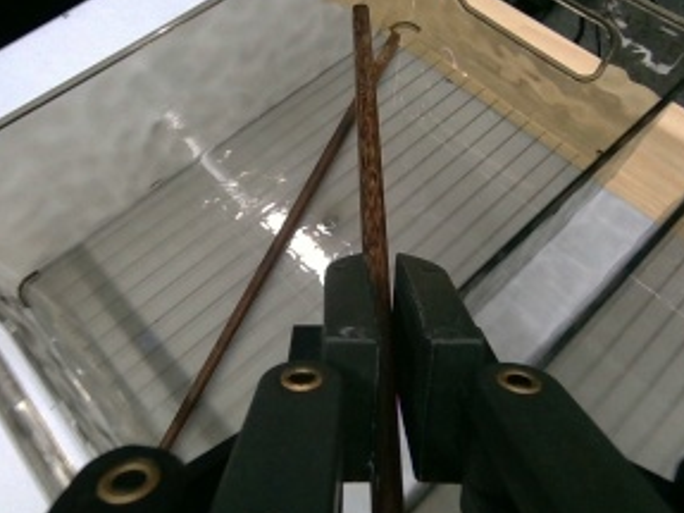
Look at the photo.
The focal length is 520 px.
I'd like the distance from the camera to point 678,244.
Somewhere near 9.4 in.
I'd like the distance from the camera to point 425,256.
Somewhere near 9.3 in.
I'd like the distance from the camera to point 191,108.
Somewhere near 9.4 in.
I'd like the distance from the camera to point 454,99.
Somewhere near 10.9 in.
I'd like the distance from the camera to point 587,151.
Somewhere near 10.2 in.
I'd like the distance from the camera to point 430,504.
Somewhere near 7.5 in.
